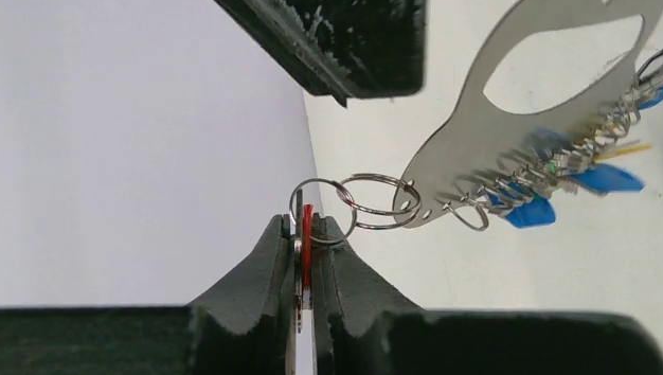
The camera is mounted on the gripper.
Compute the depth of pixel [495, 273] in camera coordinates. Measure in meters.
0.456 meters
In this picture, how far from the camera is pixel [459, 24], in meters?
0.452 meters
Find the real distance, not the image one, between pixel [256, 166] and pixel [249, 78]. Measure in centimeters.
13.4 centimeters
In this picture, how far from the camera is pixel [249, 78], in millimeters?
692 millimeters
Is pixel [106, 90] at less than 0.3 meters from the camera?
no
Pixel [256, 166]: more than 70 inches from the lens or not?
no
